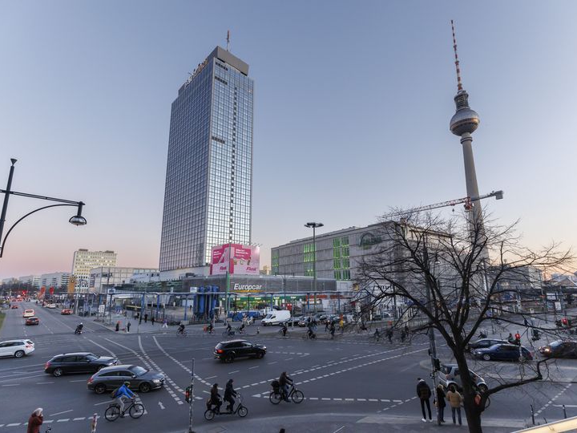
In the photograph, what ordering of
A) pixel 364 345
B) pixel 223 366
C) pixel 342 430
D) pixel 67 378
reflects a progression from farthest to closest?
pixel 364 345 > pixel 223 366 > pixel 67 378 > pixel 342 430

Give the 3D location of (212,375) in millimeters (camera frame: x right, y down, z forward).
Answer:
(-4926, 10357, 20747)

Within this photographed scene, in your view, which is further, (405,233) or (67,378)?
(67,378)

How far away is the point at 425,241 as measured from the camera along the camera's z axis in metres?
12.9

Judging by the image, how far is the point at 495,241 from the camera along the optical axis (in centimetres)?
1264

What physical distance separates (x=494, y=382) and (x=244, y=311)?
205 feet

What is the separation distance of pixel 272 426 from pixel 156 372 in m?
10.8

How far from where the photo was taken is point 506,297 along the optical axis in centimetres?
1382

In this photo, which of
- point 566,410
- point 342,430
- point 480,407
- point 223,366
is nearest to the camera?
point 480,407

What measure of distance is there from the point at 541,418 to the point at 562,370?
37.7 feet

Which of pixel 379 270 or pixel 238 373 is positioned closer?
pixel 379 270

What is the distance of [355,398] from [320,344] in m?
18.7

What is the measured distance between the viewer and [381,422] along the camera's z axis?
13.1 metres

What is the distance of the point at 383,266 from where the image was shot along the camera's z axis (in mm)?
12393

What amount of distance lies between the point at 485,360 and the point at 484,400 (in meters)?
18.5

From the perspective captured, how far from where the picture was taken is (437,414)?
13510 millimetres

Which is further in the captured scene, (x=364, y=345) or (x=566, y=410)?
(x=364, y=345)

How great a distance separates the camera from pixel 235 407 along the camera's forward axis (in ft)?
48.0

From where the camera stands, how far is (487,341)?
27781 mm

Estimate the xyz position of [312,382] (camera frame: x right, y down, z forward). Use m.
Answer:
(1.41, 9.96, 19.28)

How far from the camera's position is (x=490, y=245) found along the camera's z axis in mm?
12736

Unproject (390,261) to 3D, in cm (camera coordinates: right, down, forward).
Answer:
(435, 195, 1376)

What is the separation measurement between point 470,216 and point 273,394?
13721 mm
